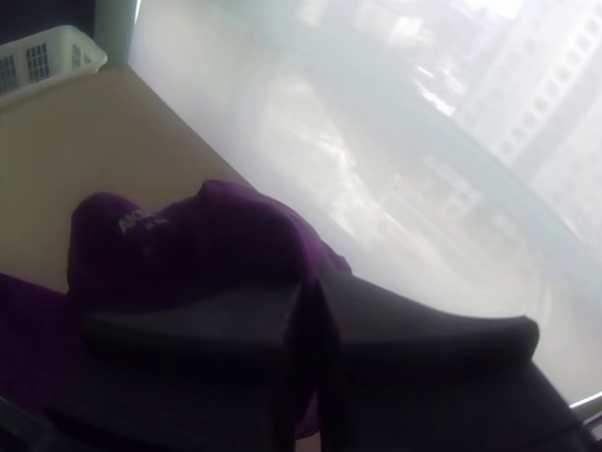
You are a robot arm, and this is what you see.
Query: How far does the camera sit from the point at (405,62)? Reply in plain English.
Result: The distance from the camera to the point at (405,62) is 20.4 inches.
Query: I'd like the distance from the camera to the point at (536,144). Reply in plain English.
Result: In camera coordinates, the point at (536,144) has a depth of 17.1 inches.
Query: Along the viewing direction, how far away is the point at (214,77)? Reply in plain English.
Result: The z-distance from the camera to the point at (214,77) is 33.4 inches.
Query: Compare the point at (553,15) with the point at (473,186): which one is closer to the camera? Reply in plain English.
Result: For the point at (553,15) versus the point at (473,186), closer to the camera is the point at (553,15).
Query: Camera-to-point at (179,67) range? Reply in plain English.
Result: Relative to the camera, the point at (179,67) sits at a depth of 36.3 inches.
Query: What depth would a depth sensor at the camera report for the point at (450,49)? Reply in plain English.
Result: The distance from the camera to the point at (450,49) is 17.8 inches.
